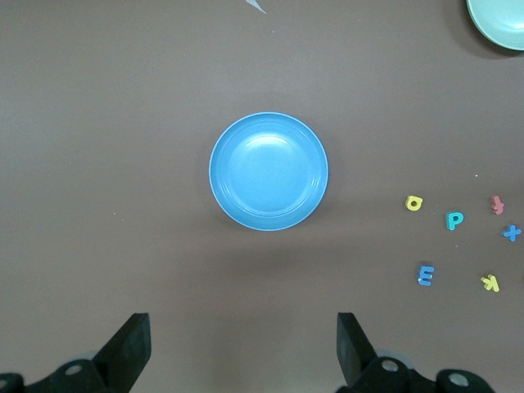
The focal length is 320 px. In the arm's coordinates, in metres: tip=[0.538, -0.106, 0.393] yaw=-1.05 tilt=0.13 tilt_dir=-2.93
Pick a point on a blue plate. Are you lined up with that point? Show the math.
Blue plate: pixel (268, 164)
Spot straight below the gripper: (267, 188)
Gap right in the image ≈ 0.001 m
Gap up in the image ≈ 0.041 m
Image right, in the arm's axes = (cos(yaw), sin(yaw)) = (cos(-1.05), sin(-1.05)) = (0.498, -0.867)
Image up, in the arm's axes = (-sin(yaw), cos(yaw)) = (0.867, 0.498)
Move = gap right · image right + gap up · image up = 0.001 · (0.498, -0.867) + 0.041 · (0.867, 0.498) = (0.036, 0.020) m
New position = tip + move = (0.538, -0.106) + (0.036, 0.020) = (0.574, -0.086) m
Length of the move = √(0.036² + 0.020²) = 0.041 m
Lined up (within 0.02 m)? 0.041 ≥ 0.02, so no
